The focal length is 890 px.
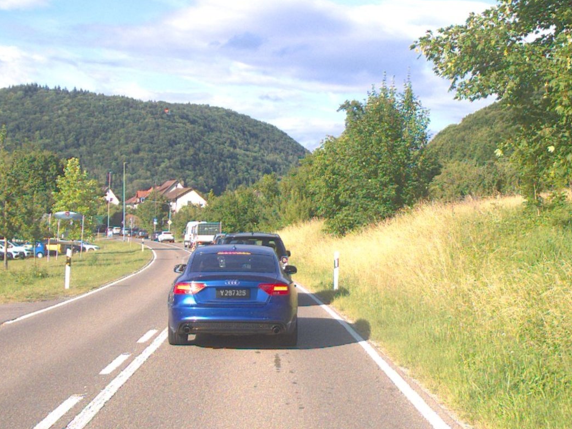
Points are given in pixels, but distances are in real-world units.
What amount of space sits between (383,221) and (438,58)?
29981 millimetres

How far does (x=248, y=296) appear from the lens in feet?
38.4

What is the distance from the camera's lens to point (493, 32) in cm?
1584

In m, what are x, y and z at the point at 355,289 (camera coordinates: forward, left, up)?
(22.67, -1.78, -1.84)

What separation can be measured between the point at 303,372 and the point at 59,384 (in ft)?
9.01

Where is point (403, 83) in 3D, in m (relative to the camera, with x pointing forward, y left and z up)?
(47.63, -6.32, 6.69)

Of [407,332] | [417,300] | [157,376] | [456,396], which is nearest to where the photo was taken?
[456,396]

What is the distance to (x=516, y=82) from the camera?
49.6ft

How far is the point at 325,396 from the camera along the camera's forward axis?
850cm

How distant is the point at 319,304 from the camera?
20.7 metres

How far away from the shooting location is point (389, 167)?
4467cm

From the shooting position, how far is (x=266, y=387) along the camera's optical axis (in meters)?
9.00

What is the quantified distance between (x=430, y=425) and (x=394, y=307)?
1031 centimetres

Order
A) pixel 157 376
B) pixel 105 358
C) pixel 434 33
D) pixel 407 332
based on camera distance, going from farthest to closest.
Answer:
1. pixel 434 33
2. pixel 407 332
3. pixel 105 358
4. pixel 157 376

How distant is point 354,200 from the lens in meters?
46.7

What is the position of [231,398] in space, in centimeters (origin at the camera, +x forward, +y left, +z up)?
(846, 52, -167)

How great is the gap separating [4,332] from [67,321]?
2015 millimetres

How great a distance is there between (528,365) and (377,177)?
127 ft

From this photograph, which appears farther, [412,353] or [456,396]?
[412,353]

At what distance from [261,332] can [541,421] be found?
5721 millimetres

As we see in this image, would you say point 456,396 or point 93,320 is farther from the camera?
point 93,320

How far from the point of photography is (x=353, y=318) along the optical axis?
1729cm

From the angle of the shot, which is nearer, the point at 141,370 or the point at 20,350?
the point at 141,370
